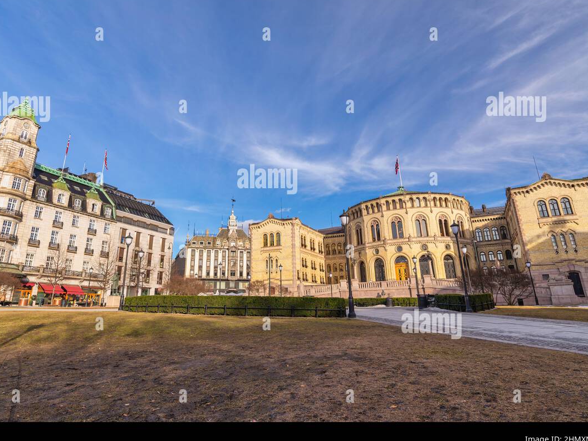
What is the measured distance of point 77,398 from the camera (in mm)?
4622

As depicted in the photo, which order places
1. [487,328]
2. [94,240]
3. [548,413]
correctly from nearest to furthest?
[548,413], [487,328], [94,240]

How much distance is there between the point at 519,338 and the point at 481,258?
5989 centimetres

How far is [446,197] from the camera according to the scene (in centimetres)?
5859

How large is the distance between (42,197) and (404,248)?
181 feet

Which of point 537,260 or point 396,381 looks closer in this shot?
point 396,381

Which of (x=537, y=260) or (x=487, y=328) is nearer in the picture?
(x=487, y=328)

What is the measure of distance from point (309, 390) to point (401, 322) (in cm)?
1209

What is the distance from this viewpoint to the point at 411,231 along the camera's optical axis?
5603 centimetres

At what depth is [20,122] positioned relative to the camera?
37255 mm

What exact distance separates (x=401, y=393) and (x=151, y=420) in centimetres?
360

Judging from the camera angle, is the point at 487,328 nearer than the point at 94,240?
Yes

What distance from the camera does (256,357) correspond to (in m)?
7.82

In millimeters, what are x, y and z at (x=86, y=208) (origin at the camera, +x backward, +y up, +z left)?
(-45011, 1799, 31579)

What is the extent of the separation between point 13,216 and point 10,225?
1142mm

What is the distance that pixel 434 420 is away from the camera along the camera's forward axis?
3991 millimetres

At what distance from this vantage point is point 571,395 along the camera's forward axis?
5.01 metres

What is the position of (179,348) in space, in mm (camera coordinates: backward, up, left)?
(-9031, -3693, 3358)

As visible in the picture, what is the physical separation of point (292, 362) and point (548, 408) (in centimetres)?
440

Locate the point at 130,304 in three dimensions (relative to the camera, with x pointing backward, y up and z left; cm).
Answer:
(-2349, -644, 1266)

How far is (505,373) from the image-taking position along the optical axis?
6.28 metres

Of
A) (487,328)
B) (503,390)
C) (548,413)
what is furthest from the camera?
(487,328)

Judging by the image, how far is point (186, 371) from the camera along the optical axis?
642cm
